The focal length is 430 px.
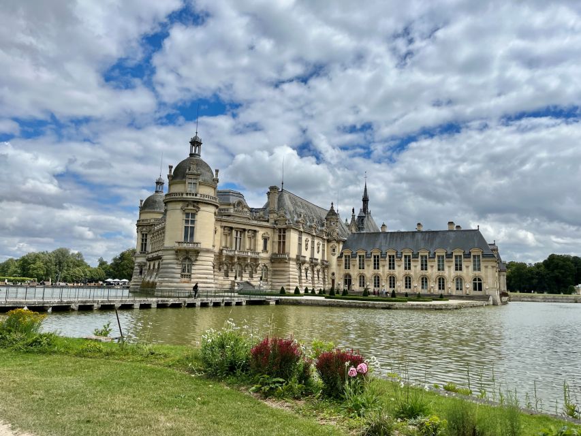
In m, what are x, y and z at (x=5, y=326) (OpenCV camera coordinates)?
(-9.21, 3.51, 14.01)

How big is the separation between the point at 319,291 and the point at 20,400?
2192 inches

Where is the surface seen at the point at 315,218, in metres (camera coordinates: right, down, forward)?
(4.11, 0.06, 72.56)

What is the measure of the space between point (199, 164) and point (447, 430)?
47473 millimetres

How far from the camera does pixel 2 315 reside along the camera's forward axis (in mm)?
25625

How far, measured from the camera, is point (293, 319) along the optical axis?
96.3ft

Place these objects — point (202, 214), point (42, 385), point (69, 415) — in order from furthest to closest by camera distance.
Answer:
point (202, 214) → point (42, 385) → point (69, 415)

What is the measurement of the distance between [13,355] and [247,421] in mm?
8403

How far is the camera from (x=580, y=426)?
6.92m

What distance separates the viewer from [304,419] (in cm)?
746

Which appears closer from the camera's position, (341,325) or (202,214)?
(341,325)

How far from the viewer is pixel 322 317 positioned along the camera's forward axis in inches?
1240

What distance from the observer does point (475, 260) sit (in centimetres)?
6253

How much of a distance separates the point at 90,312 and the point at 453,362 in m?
26.9

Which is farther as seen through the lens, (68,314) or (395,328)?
(68,314)

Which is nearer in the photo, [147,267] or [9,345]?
[9,345]

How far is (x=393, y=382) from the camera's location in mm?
10203

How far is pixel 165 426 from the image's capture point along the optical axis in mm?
6832

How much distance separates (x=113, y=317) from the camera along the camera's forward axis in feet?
93.5

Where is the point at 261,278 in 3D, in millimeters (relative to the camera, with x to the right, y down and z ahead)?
(-3881, 8177, 58750)

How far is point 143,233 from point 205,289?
22.5 meters

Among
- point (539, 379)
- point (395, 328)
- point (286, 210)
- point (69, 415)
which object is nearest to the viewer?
point (69, 415)

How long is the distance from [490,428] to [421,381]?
620 centimetres
